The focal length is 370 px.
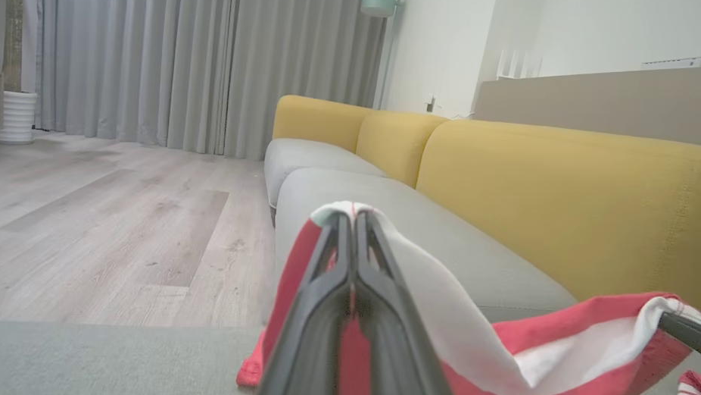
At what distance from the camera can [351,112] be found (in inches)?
111.46

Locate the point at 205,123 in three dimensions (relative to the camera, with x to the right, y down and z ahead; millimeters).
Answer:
(-1352, -688, 3434)

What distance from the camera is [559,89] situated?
134.9 centimetres

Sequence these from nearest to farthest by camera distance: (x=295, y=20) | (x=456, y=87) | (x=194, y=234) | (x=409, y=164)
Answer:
(x=194, y=234), (x=409, y=164), (x=456, y=87), (x=295, y=20)

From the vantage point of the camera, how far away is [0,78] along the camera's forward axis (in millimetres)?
2168

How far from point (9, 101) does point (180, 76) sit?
1.277 metres

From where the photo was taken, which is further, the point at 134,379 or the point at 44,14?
the point at 44,14

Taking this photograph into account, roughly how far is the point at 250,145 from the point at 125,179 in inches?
59.16

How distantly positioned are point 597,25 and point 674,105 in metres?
0.775

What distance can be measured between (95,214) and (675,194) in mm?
1929

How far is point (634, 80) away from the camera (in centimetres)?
105.9

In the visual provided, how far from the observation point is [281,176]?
1.719m

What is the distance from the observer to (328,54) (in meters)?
3.524

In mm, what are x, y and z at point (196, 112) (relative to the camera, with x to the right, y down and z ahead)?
(-1425, -787, 3400)

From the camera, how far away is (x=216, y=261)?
1.348 m

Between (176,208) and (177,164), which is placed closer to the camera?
(176,208)

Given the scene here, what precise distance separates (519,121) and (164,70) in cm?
304.0

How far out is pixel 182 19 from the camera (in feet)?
10.492

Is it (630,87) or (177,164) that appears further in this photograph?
(177,164)

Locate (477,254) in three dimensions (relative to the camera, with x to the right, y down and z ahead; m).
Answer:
(0.272, 0.122, 0.797)

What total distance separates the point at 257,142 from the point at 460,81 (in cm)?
213.5

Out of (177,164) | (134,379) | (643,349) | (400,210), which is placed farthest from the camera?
(177,164)

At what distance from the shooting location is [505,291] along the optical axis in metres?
0.674
